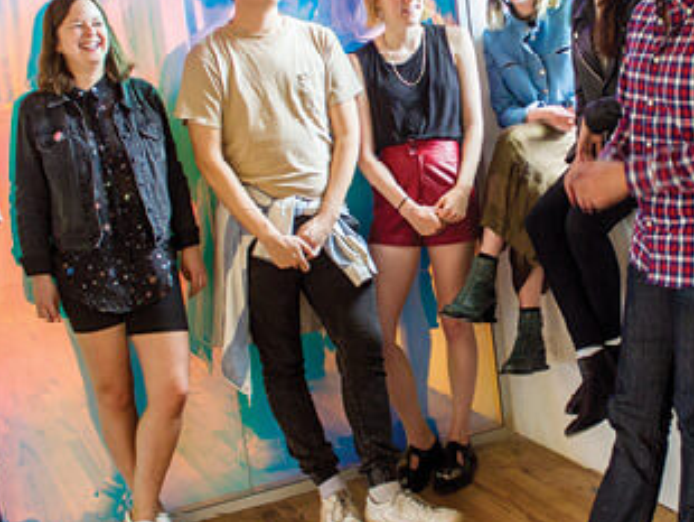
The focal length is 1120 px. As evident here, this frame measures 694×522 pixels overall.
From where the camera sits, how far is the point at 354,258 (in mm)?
3474

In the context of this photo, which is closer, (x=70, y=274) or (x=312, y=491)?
(x=70, y=274)

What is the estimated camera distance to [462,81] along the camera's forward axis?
12.0ft

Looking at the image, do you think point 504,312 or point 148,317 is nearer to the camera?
point 148,317

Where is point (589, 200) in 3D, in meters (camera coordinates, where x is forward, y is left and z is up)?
(2.83, -0.62, 0.15)

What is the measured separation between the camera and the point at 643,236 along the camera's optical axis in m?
2.62

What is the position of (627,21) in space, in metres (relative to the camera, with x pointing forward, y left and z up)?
(2.81, -0.72, 0.62)

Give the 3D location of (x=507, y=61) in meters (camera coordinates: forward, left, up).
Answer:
(3.59, -0.52, 0.65)

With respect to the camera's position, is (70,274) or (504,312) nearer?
(70,274)

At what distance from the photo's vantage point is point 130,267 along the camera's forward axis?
337 centimetres

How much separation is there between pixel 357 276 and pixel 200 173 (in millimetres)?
606

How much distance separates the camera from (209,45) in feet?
11.2

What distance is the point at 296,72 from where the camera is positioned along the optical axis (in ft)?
11.2

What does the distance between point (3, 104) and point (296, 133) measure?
855 mm

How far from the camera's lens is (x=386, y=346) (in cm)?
381

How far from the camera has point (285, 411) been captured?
11.6 ft

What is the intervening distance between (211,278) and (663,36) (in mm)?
1803

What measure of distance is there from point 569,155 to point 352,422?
1068 mm

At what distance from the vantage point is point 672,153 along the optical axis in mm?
2445

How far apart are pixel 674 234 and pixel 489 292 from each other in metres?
1.11

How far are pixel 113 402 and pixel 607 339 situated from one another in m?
1.48
